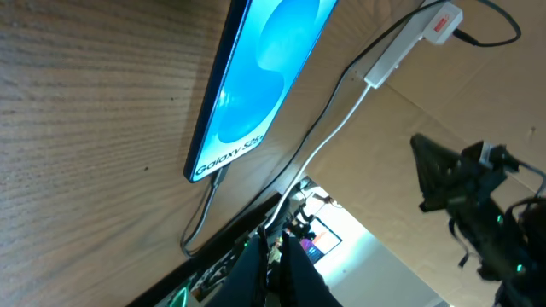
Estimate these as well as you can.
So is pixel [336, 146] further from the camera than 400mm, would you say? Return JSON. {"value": true}
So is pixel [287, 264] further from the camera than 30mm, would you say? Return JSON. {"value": true}
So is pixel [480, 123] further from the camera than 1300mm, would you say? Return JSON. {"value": false}
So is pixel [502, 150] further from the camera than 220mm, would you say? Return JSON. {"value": true}
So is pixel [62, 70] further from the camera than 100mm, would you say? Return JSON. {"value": false}
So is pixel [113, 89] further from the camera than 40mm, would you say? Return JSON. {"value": true}
